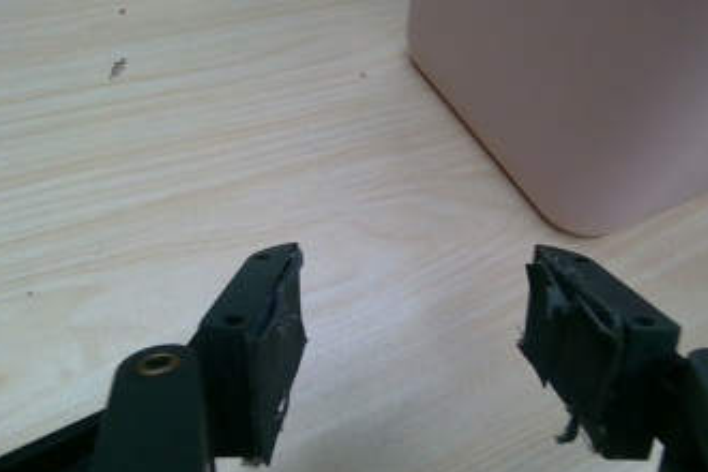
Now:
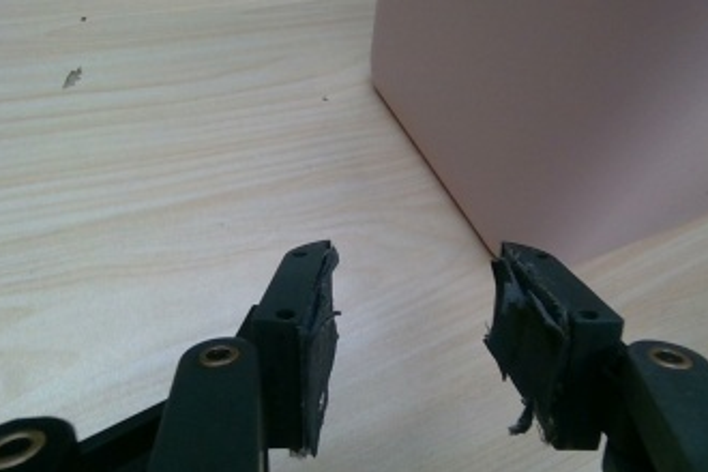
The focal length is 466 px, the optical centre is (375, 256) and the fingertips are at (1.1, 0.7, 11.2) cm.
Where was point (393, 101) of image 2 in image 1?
[432, 74]
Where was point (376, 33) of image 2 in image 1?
[411, 16]
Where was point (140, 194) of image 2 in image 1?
[192, 175]
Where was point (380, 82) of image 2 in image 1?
[418, 57]
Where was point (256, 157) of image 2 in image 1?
[301, 135]
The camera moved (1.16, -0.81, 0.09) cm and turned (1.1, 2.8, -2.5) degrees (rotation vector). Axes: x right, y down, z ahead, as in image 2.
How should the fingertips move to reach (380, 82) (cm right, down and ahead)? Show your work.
In image 1: (418, 57)
Lens distortion: small
Corrected for the turn = (418, 57) rotated by (-1.1, -2.8, 2.5) degrees = (403, 70)
Parallax in x = 403 - 380 = 23 px
Pixels from centre = 403 - 375 = 28 px
Depth = (focal length * move right - pixels from centre * move ahead) / parallax = (466 * 1.16 - 28 * 0.09) / 23 = (540.56 - 2.52) / 23 = 538.04 / 23 = 23.4 cm
Right of the camera = (x - centre x) * depth / focal length = (380 - 375) * 23.4 / 466 = 0.3 cm
Down from the camera = (y - centre y) * depth / focal length = (82 - 256) * 23.4 / 466 = -8.7 cm
From the fingertips = (right, down, depth) - fingertips = (0.3, -8.7, 23.4) - (1.1, 0.7, 11.2) = (-0.8, -9.4, 12.2) cm
Between the fingers? no
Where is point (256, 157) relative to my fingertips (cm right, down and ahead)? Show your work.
In image 1: (301, 135)
Lens distortion: small
Corrected for the turn = (301, 135) rotated by (-1.1, -2.8, 2.5) degrees = (283, 140)
Parallax in x = 283 - 256 = 27 px
Pixels from centre = 283 - 375 = -92 px
Depth = (focal length * move right - pixels from centre * move ahead) / parallax = (466 * 1.16 - (-92) * 0.09) / 27 = (540.56 - (-8.28)) / 27 = 548.84 / 27 = 20.3 cm
Right of the camera = (x - centre x) * depth / focal length = (256 - 375) * 20.3 / 466 = -5.2 cm
Down from the camera = (y - centre y) * depth / focal length = (157 - 256) * 20.3 / 466 = -4.3 cm
From the fingertips = (right, down, depth) - fingertips = (-5.2, -4.3, 20.3) - (1.1, 0.7, 11.2) = (-6.3, -5.0, 9.1) cm
Between the fingers? no
